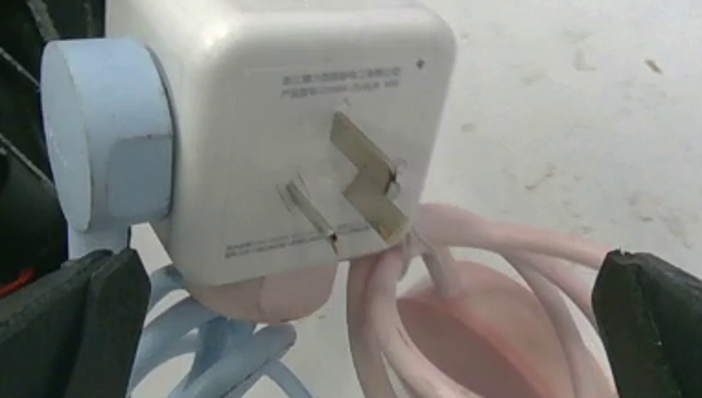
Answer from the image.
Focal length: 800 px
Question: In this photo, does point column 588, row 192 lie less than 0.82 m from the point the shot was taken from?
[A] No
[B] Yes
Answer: B

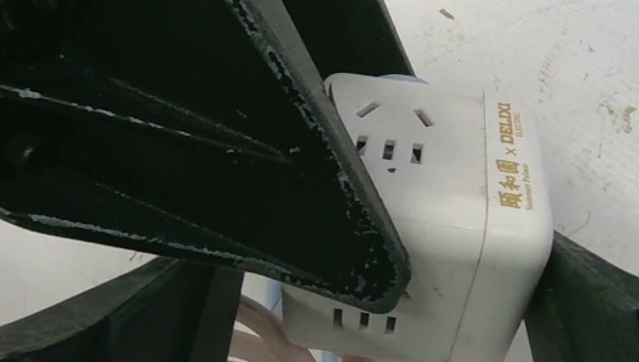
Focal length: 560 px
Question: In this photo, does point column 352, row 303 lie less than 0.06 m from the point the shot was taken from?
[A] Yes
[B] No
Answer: B

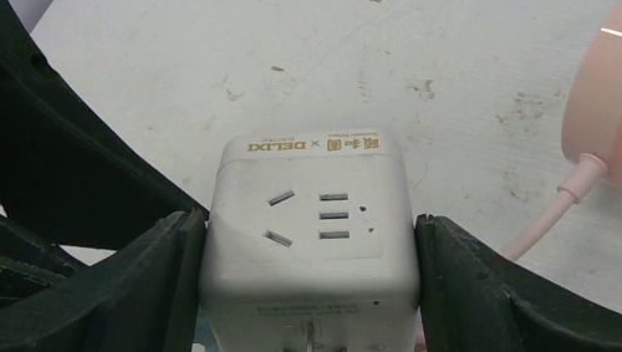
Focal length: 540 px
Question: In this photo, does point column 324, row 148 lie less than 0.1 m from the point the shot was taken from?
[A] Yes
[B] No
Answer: B

